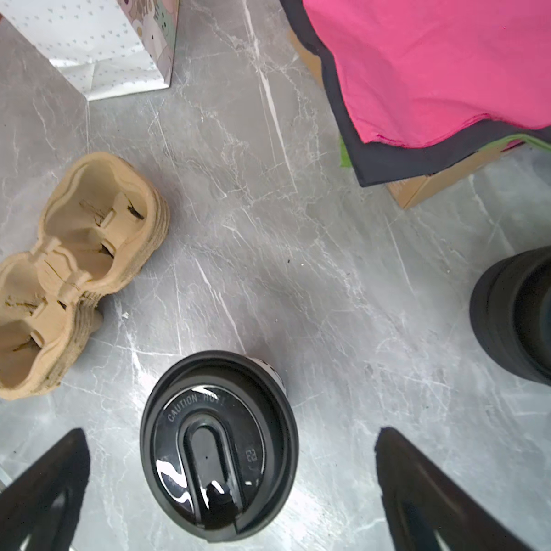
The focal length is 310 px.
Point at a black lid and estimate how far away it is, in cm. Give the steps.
Location: (221, 448)
Edge pixels: (141, 454), (297, 438)
Size in the image = sqrt((297 - 141)^2 + (454 - 438)^2) = 157 px
Physical size ≈ 8.4 cm
Depth = focal length * physical size / size in the image = 310 * 8.4 / 157 = 16.6 cm
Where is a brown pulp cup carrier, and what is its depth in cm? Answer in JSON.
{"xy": [67, 281], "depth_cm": 26.6}
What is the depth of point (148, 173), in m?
0.34
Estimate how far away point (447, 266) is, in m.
0.25
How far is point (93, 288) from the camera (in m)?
0.26
